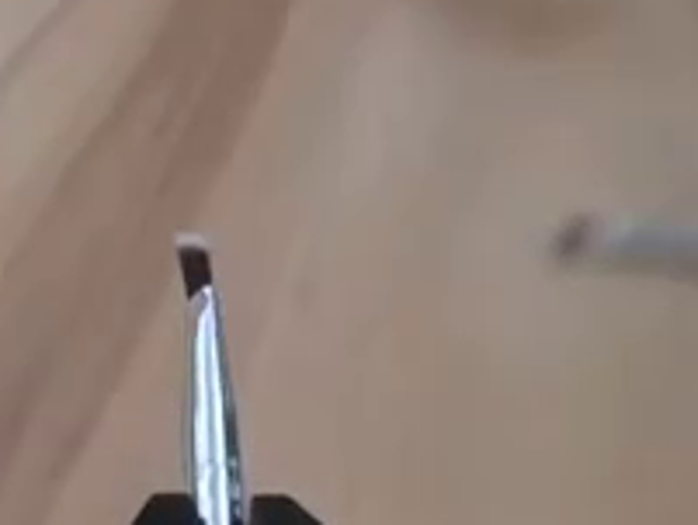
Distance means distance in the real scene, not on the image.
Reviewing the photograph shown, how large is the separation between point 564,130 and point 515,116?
0.040 ft

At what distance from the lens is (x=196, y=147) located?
0.772 feet

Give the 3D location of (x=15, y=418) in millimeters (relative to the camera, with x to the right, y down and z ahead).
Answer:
(-52, 24, 168)

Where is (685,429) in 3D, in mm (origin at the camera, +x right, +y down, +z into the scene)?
(60, 31, 219)

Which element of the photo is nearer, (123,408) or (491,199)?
(123,408)

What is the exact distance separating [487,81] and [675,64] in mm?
65

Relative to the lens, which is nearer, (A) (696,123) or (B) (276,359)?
(B) (276,359)

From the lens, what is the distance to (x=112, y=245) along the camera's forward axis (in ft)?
0.673

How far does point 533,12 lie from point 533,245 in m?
0.105

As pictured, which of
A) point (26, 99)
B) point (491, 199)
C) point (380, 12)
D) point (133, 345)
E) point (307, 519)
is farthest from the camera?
point (380, 12)

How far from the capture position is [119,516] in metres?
0.162

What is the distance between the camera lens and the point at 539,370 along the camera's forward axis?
0.713ft

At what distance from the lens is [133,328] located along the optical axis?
0.628 ft

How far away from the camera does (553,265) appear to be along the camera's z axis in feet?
0.799

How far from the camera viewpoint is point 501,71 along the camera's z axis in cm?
29.8

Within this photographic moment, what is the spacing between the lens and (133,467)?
0.169 metres

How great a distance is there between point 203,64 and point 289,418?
104 millimetres

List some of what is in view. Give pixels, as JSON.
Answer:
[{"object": "thin brush", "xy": [206, 405]}]
